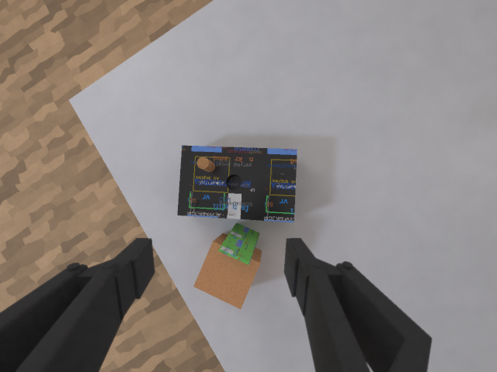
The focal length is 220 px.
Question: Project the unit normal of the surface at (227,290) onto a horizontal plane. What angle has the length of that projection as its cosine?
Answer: roughly 90°

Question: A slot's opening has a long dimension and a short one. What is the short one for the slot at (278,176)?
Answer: roughly 0.4 inches

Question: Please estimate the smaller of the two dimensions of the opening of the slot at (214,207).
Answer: roughly 0.8 inches

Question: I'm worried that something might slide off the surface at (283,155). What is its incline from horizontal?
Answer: roughly 0°

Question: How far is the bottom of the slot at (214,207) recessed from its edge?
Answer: roughly 0.2 inches

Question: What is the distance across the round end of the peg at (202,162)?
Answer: roughly 0.7 inches

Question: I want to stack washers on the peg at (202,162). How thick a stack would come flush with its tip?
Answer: roughly 1.5 inches

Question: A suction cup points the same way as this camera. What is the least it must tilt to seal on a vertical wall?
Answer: roughly 84°

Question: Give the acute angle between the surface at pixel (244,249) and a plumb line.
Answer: roughly 16°

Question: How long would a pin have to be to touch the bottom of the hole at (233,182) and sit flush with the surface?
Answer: roughly 0.9 inches

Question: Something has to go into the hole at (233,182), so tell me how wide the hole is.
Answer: roughly 1.0 inches

